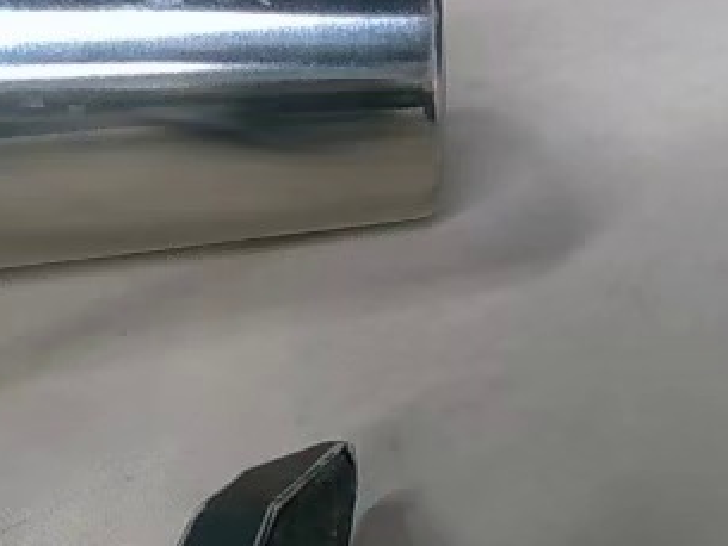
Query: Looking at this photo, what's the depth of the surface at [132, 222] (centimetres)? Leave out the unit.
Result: 12.5
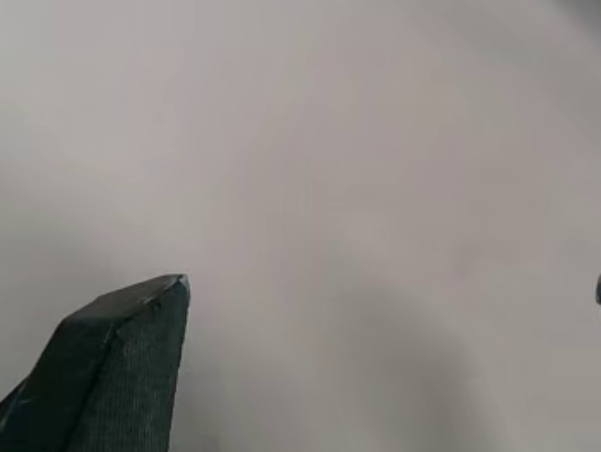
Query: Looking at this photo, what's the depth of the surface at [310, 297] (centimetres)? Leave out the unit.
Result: 14.5
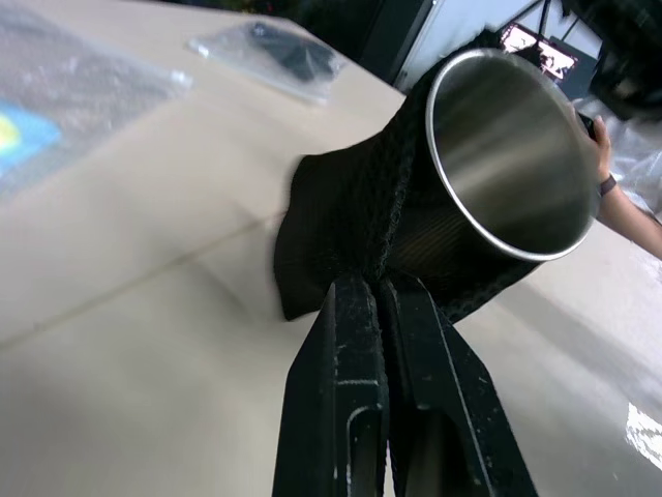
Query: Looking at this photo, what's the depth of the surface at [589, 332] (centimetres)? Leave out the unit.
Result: 35.9
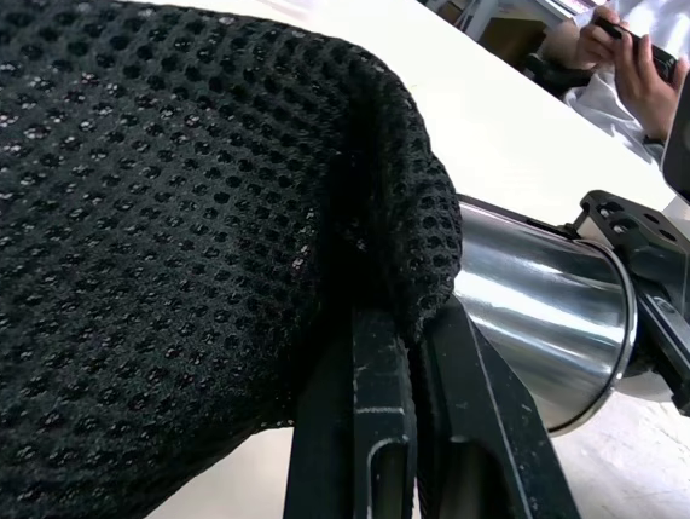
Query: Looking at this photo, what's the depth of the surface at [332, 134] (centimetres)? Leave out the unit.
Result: 8.6
